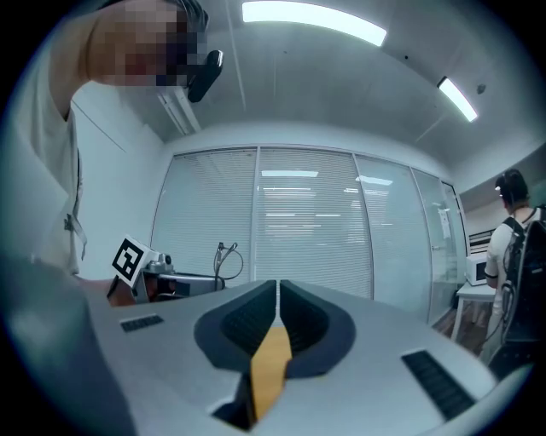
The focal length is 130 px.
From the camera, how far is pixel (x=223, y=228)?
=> The depth is 104 centimeters.
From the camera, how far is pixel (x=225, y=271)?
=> The depth is 95 centimeters.
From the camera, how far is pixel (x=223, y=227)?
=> The depth is 104 centimeters.
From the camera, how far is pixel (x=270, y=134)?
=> The depth is 133 centimeters.
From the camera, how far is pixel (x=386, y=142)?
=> The depth is 141 centimeters.
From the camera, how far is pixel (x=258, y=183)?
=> The depth is 116 centimeters.
